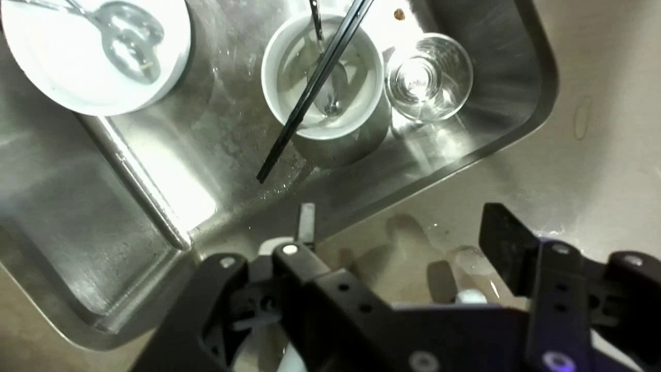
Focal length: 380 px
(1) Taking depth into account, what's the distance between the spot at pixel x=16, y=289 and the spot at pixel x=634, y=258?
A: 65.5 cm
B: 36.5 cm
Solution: B: 36.5 cm
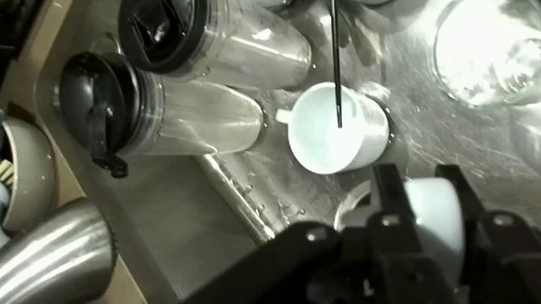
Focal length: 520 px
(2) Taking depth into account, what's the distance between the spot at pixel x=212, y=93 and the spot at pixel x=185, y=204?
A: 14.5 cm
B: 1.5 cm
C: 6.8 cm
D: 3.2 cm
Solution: A: 14.5 cm
